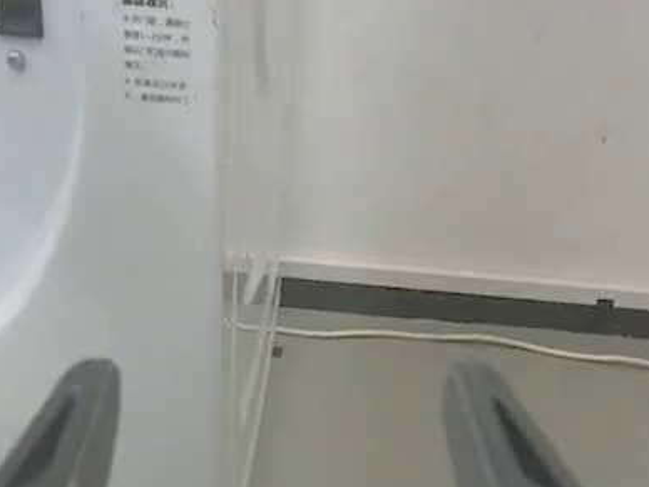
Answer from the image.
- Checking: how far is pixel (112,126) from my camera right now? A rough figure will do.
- 38 cm.
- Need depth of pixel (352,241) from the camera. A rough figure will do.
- 100 cm.
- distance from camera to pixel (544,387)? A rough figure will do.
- 94 cm.
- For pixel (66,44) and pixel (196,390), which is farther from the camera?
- Pixel (196,390).
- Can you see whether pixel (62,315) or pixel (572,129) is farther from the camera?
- Pixel (572,129).
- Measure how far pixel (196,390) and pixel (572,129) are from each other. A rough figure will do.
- 62 cm.
